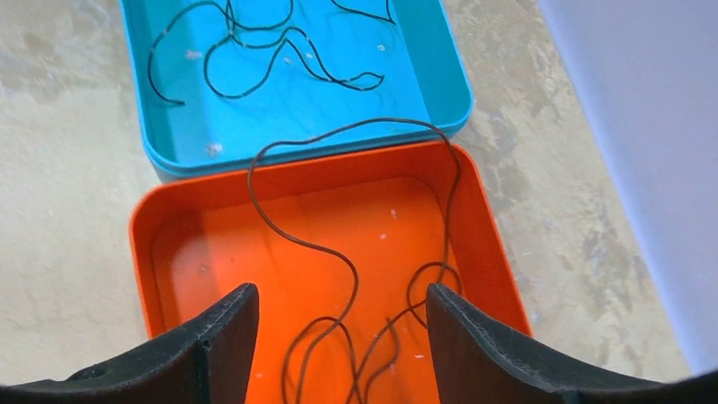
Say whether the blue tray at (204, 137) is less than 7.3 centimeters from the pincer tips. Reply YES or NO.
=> NO
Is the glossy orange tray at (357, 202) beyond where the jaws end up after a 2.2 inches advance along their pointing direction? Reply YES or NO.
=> YES
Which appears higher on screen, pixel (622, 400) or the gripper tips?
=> the gripper tips
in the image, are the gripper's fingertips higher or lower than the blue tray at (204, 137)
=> lower
